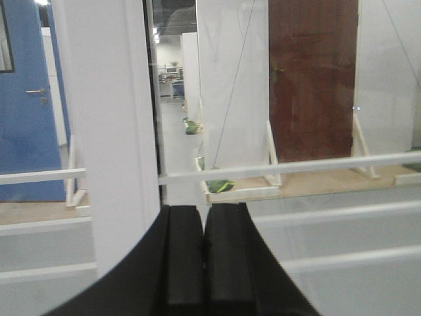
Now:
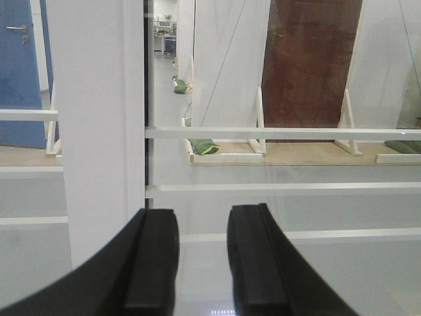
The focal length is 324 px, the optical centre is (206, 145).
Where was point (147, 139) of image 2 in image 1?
[160, 186]
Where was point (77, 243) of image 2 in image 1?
hidden
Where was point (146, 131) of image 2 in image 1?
[159, 179]
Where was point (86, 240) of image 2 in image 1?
hidden
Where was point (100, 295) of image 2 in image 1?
on the gripper
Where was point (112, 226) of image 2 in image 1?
hidden
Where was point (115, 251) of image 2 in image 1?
on the gripper
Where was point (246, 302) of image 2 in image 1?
on the gripper
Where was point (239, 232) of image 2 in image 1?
on the gripper
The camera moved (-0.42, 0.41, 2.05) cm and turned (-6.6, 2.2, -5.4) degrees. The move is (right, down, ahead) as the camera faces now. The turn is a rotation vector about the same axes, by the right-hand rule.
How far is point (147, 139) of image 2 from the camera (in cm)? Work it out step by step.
Same point in image 1: (160, 186)
Lens distortion: small
Without the rotation = (160, 186) rotated by (6.6, -2.2, 5.4) degrees = (146, 144)
Parallax in y = 144 - 139 = 5 px, too small to triangulate
Depth by eye ≈ 35.7 cm
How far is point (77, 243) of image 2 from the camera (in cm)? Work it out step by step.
Same point in image 1: hidden, so can't triangulate
Depth by eye ≈ 35.2 cm
